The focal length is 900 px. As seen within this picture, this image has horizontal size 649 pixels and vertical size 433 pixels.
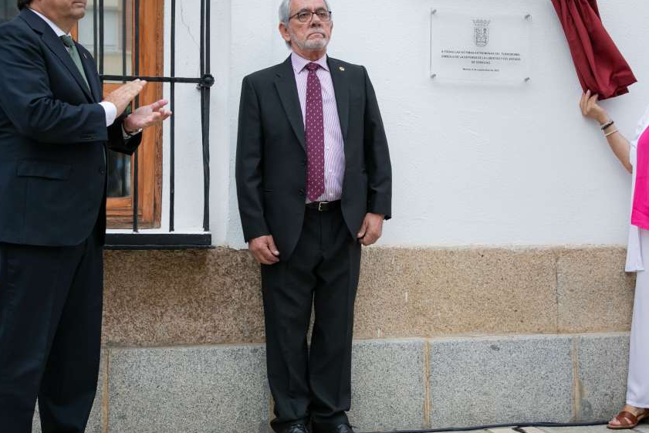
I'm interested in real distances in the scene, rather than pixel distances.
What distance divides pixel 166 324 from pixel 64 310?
82 cm

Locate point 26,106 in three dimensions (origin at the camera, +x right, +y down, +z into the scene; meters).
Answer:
(-1.02, -0.38, 3.13)

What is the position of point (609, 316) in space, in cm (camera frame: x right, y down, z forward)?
(150, 53, 471)

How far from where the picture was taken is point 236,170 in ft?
13.4

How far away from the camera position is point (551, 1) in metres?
4.69

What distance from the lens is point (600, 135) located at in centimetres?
474

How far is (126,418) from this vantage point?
4.17 meters

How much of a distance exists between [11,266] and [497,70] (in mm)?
2608

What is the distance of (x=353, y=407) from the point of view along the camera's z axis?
4385 millimetres

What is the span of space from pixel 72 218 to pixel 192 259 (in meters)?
1.04

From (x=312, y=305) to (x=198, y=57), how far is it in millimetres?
1328

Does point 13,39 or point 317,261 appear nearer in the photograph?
point 13,39

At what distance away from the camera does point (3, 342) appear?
3242mm

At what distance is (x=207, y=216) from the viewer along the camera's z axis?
4263 mm

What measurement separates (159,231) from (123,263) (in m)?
0.23

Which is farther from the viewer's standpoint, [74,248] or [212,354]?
[212,354]

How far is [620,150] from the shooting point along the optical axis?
465 cm

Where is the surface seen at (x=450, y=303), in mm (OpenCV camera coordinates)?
(635, 440, 4550)

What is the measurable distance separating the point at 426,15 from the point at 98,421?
251cm

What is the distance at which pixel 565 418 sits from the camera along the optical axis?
4.61 m
